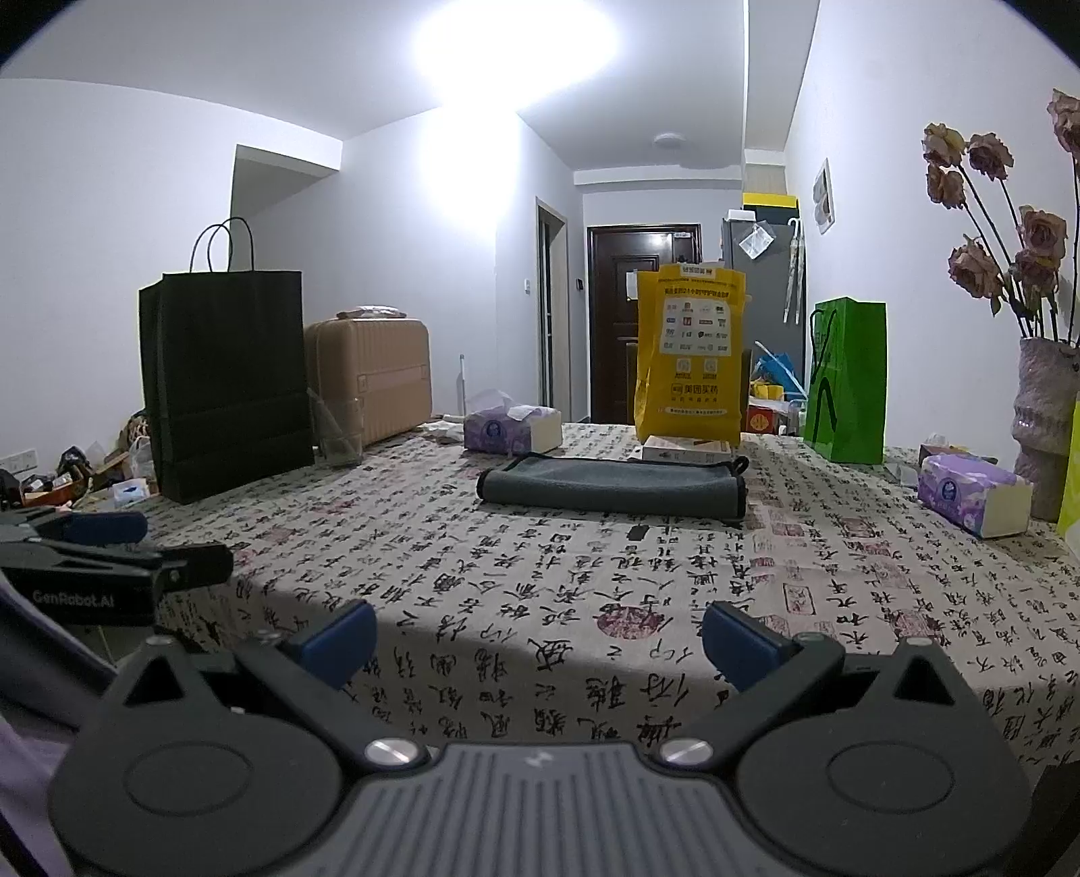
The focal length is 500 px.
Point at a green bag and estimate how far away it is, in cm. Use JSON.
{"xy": [845, 406], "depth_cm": 69.4}
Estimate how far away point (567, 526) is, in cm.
49.2
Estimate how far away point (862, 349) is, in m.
0.662
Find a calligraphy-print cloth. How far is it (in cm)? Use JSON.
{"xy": [523, 623], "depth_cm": 32.4}
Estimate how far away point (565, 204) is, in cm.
430.3
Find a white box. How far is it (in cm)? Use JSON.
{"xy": [661, 448], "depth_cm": 72.1}
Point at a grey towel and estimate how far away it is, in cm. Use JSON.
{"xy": [549, 482], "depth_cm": 55.0}
